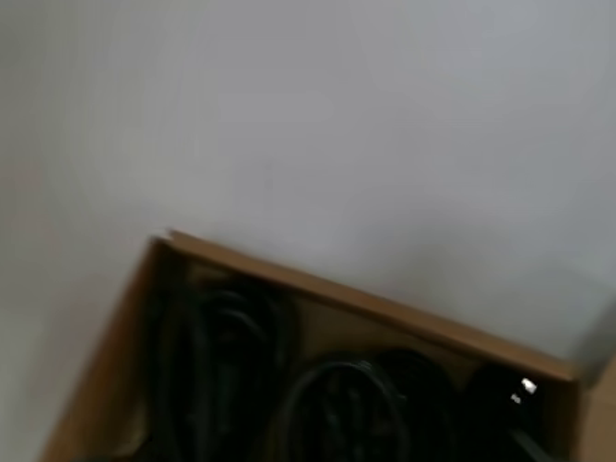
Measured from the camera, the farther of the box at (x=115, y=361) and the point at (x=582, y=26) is the point at (x=582, y=26).
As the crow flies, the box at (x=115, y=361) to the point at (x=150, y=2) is 20.4 centimetres.
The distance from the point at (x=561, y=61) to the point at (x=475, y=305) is 14.4 centimetres.
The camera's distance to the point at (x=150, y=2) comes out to 31.0 centimetres.
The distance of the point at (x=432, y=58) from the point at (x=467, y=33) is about 2.4 centimetres.
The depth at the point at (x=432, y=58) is 29.7 centimetres.
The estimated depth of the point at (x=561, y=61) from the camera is 29.3 centimetres.
